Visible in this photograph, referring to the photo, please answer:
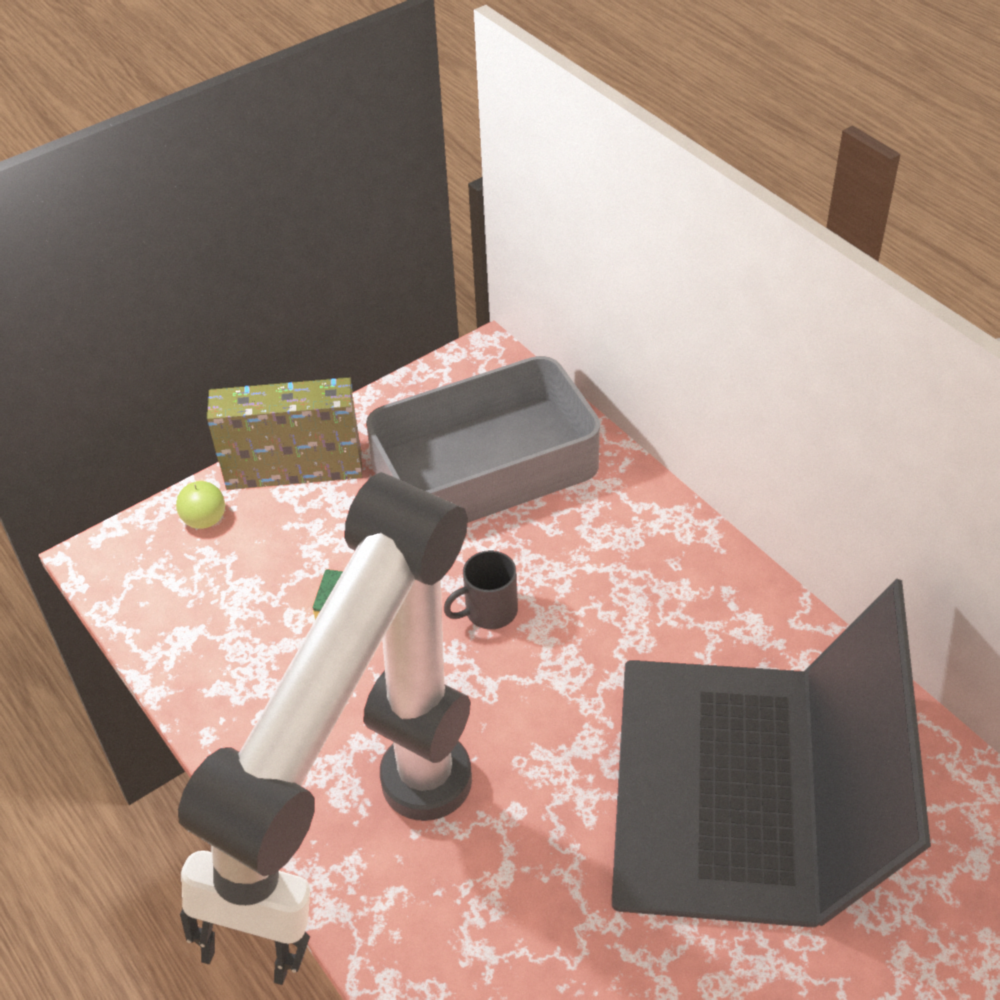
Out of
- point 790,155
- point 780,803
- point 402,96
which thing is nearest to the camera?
point 780,803

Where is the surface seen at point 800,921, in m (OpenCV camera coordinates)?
(0.344, 0.482, 1.624)

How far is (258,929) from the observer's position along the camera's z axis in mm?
1418

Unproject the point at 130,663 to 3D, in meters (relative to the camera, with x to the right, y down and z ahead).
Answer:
(-0.499, 0.221, 1.915)

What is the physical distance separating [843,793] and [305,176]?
117.4cm

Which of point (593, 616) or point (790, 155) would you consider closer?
point (593, 616)

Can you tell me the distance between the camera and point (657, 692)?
184.0cm

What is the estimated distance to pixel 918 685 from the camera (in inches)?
72.75

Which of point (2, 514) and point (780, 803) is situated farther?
point (2, 514)

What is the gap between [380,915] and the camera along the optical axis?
5.443 feet

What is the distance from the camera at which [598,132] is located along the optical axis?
1852 mm

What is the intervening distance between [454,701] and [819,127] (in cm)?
313.9

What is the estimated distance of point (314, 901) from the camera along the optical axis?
5.491 feet

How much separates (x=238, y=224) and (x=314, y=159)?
0.491 feet

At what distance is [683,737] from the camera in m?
1.793

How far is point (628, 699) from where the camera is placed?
1.835 meters

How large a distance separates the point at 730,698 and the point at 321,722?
26.53 inches

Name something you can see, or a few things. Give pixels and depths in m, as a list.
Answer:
- laptop (771, 780): 1.746 m
- bin (490, 437): 2.175 m
